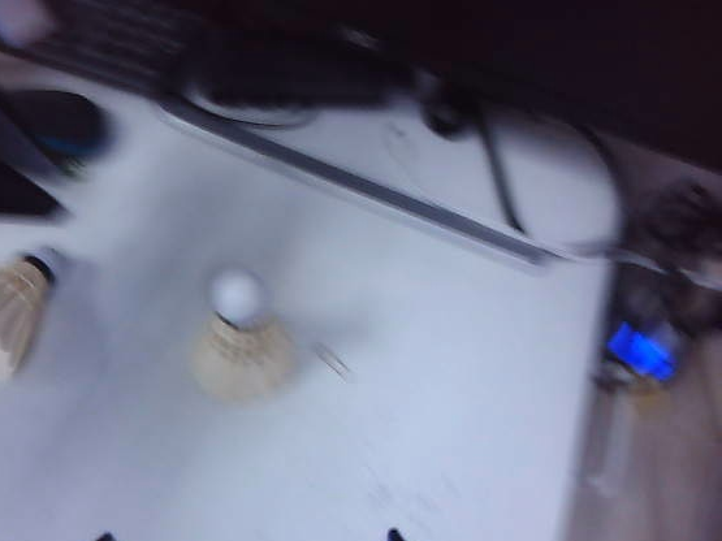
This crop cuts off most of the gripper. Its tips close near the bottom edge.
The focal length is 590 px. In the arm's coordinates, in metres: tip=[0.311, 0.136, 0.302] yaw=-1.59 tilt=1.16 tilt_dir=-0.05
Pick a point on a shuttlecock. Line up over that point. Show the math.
Shuttlecock: at (243, 353)
Going straight down, the gripper lands: below the picture
Gap right in the picture ≈ -0.017 m
Gap up in the picture ≈ 0.137 m
Picture right, in the arm's axes = (cos(yaw), sin(yaw)) = (cos(-1.59), sin(-1.59)) = (-0.019, -1.000)
Picture up, in the arm's axes = (-sin(yaw), cos(yaw)) = (1.000, -0.019)
Move = gap right · picture right + gap up · picture up = -0.017 · (-0.019, -1.000) + 0.137 · (1.000, -0.019) = (0.137, 0.014) m
Target = tip + move = (0.311, 0.136) + (0.137, 0.014) = (0.448, 0.150) m
Length of the move = √(0.137² + 0.014²) = 0.138 m
Already lined up (within 0.02 m)? 0.138 ≥ 0.02, so no
